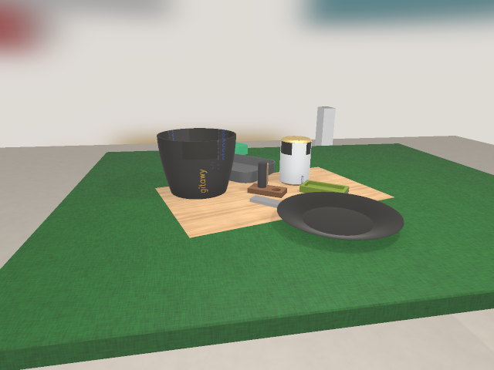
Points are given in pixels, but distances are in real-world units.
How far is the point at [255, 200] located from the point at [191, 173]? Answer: 5.6 in
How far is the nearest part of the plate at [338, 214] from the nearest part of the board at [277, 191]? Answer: 1.7 in
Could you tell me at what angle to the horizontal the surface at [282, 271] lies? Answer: 0°
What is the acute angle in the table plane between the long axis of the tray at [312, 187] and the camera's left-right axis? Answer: 28°
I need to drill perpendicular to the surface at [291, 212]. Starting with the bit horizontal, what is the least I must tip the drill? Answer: 70°
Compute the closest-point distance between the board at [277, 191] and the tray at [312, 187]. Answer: 1.1 in
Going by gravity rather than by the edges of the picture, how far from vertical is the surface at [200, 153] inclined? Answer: 6°
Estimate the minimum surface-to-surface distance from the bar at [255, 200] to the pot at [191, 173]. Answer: 2.8 in
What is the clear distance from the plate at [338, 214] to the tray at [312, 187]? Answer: 0.6 in
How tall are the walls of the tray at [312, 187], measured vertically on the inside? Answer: 0.3 in
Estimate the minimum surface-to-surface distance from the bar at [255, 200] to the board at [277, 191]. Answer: 1.0 in
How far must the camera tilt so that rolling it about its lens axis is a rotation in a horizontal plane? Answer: 72°
